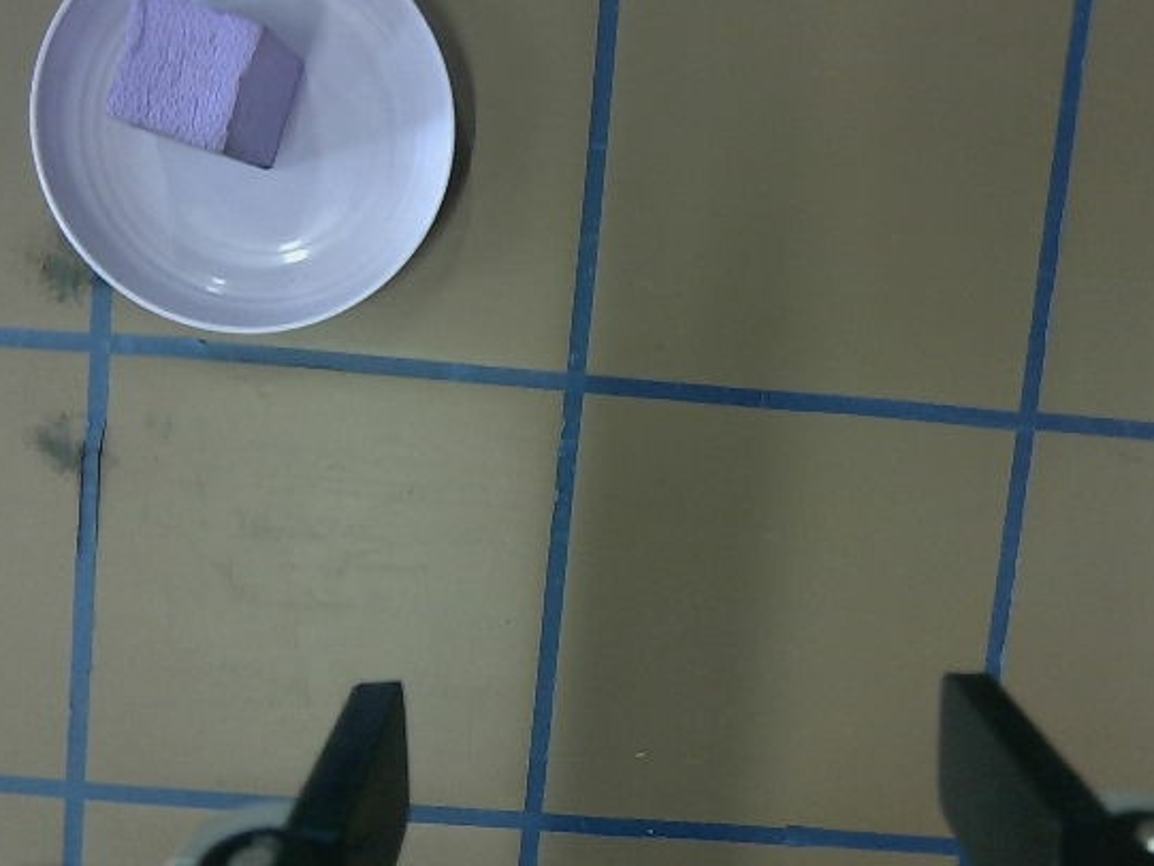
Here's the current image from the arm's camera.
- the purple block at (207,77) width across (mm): 77
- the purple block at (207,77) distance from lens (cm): 42.3
